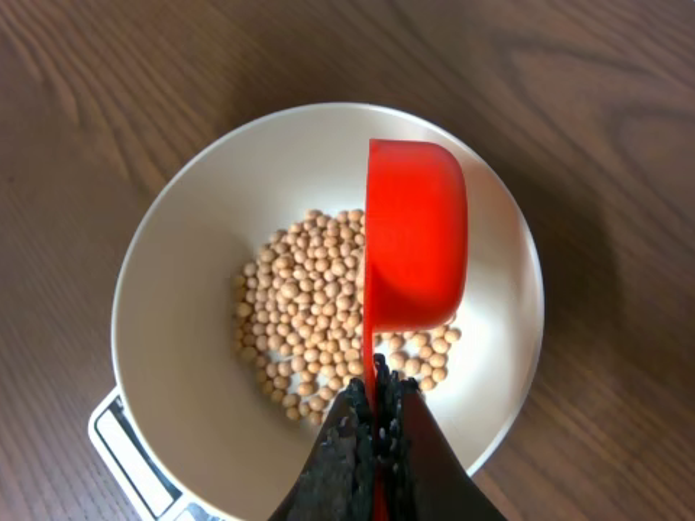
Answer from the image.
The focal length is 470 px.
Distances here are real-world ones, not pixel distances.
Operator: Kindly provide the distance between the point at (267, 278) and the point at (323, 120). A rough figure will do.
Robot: 9 centimetres
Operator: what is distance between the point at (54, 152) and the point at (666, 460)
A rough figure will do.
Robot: 44 centimetres
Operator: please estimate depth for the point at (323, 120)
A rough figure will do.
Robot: 21 centimetres
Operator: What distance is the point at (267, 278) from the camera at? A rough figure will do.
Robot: 24 centimetres
